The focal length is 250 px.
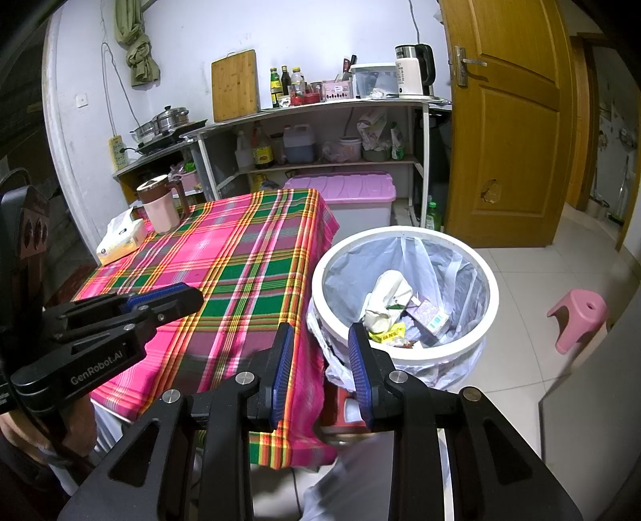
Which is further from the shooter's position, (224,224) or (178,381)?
(224,224)

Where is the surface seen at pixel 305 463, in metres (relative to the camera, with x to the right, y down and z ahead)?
(-0.013, 0.190, 0.187)

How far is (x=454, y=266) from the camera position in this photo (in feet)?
1.120

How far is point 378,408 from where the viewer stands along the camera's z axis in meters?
0.068

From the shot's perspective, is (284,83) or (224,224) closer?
(224,224)

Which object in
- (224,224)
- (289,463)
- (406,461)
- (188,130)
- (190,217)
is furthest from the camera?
(188,130)

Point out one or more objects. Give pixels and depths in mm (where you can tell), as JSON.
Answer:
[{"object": "wooden door", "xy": [509, 120]}, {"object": "pink stool", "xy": [579, 317]}, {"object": "pink lidded cup", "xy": [158, 204], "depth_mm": 486}, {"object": "kettle", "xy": [413, 72], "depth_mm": 641}, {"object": "tissue pack", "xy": [120, 239], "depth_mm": 452}]

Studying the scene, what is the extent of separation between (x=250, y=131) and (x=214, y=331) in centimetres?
125.6

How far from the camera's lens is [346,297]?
378 millimetres

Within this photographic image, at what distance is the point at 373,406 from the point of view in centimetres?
6.9

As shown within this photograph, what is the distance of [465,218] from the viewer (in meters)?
1.014

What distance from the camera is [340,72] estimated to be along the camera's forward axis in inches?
40.05

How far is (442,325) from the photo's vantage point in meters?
0.327

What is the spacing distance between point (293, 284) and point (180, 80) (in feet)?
5.786

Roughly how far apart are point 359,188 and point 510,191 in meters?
0.772

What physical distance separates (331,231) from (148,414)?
22.77 inches

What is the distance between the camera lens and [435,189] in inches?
42.96

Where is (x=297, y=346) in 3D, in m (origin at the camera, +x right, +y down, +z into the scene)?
(-0.023, 0.082, 0.256)
